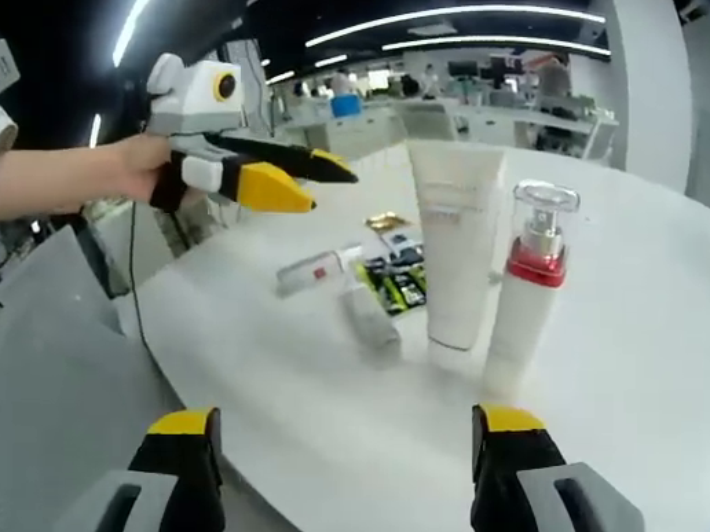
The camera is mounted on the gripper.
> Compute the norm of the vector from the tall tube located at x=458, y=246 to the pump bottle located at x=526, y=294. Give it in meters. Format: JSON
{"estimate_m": 0.05}
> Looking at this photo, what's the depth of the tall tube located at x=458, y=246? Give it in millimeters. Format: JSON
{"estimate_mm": 175}
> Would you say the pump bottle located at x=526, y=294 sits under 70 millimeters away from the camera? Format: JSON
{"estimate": false}
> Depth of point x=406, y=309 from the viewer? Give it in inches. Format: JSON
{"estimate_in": 12}
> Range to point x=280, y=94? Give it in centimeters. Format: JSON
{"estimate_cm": 498}
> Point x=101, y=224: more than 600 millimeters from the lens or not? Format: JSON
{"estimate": true}
